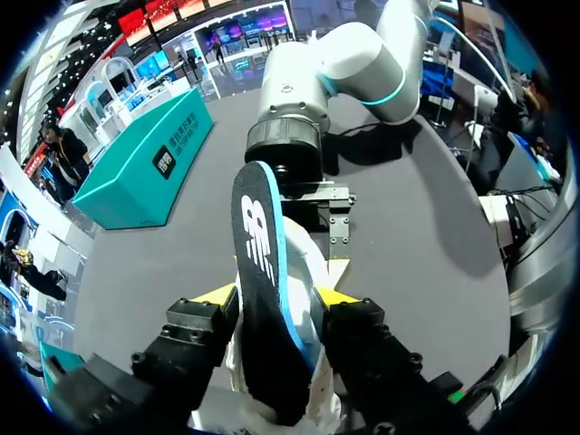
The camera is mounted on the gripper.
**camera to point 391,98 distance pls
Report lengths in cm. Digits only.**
19.4

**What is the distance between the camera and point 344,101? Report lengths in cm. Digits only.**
45.4

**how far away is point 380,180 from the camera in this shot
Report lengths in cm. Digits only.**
28.1

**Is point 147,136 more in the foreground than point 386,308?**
no

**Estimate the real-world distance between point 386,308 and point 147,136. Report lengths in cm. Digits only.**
46.1

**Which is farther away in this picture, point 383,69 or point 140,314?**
point 140,314

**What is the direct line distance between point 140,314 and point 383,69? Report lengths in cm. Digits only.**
51.2

